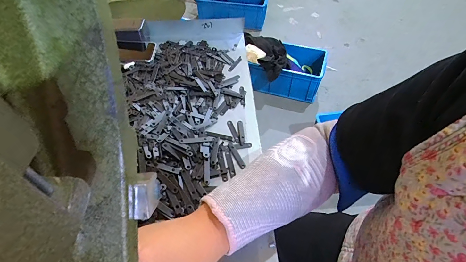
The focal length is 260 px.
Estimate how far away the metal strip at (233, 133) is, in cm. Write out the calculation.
Endpoints: (228, 120), (238, 142)
Physical size: about 4.1 cm
Apparent size = sqrt((238 - 228)^2 + (142 - 120)^2) = 24 px
Distance = focal length * physical size / apparent size = 260 * 4.1 / 24 = 44.4 cm
